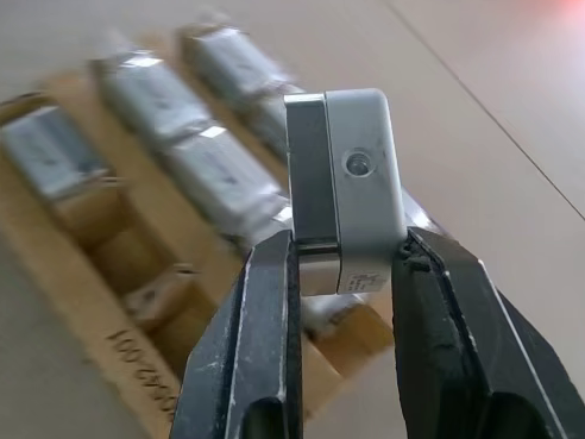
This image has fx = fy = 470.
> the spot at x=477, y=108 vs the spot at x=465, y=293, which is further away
the spot at x=477, y=108
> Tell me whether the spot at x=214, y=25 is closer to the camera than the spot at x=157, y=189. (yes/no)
no
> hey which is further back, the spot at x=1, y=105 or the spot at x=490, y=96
the spot at x=490, y=96
